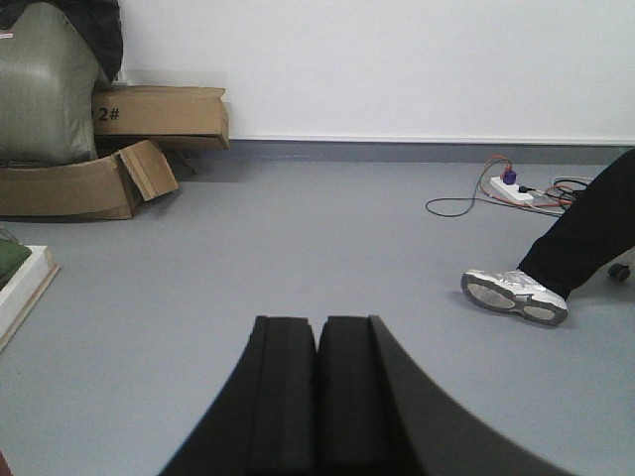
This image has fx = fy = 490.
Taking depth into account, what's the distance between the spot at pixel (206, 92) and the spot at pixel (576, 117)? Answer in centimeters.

About 165.2 centimeters, straight-line.

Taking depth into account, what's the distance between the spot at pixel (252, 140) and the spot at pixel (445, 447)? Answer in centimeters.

About 230.0 centimeters, straight-line.

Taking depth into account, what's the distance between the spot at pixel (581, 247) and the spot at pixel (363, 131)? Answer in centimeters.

About 115.3 centimeters, straight-line.

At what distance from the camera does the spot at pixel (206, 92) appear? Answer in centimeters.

I'd say 204.0 centimeters.

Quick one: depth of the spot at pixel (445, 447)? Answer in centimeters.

Approximately 7.7 centimeters.

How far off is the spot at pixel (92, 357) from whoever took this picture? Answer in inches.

Maybe 50.9 inches.

